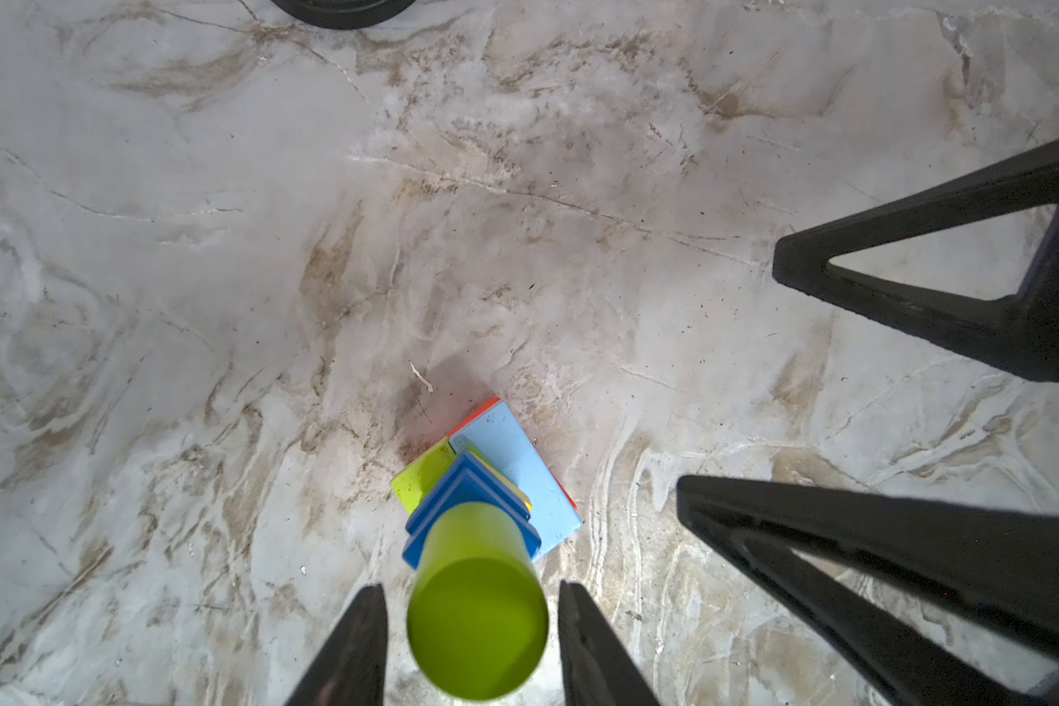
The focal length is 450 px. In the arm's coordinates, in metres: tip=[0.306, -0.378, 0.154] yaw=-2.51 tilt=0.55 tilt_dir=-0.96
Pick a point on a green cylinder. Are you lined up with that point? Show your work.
Green cylinder: pixel (476, 619)
Where the gripper would land: (474, 620)
Error right in the picture ≈ 0.001 m
Error up in the picture ≈ 0.001 m
Picture right, in the arm's axes = (cos(yaw), sin(yaw)) = (cos(-2.51), sin(-2.51)) = (-0.807, -0.590)
Picture up, in the arm's axes = (-sin(yaw), cos(yaw)) = (0.590, -0.807)
Move = error right · picture right + error up · picture up = 0.001 · (-0.807, -0.590) + 0.001 · (0.590, -0.807) = (0.000, -0.001) m
Goal = tip + move = (0.306, -0.378) + (0.000, -0.001) = (0.306, -0.379) m
Length of the move = √(0.000² + (-0.001)²) = 0.001 m
Lined up (within 0.02 m)? 0.001 < 0.02, so yes
